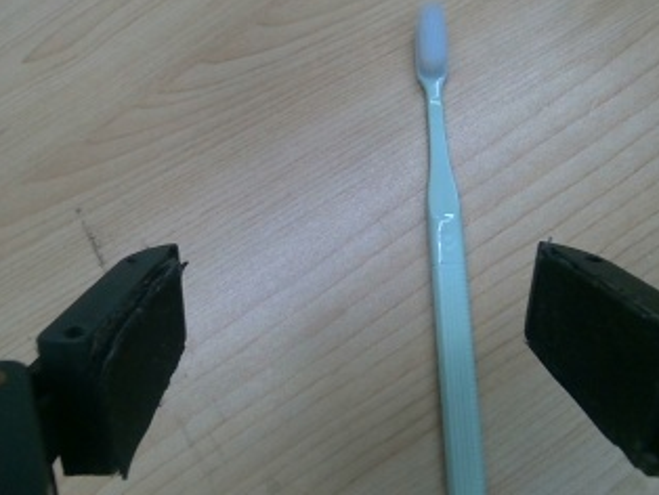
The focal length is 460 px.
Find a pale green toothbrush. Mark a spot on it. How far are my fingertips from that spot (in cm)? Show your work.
Where the fingertips would meet: at (347, 269), depth ≈ 11.2 cm
Pale green toothbrush: at (448, 265), depth ≈ 16.8 cm
Forward = object depth - fingertip depth = 16.8 - 11.2 = 5.6 cm
Right of the fingertips ≈ 4.2 cm
Down from the fingertips ≈ 0.2 cm
Straight-line distance = √(forward² + right² + down²) = √(5.6² + 4.2² + 0.2²) = 7.0 cm
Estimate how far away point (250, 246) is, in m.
0.183
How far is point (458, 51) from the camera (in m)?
0.185
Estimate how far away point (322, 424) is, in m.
0.167
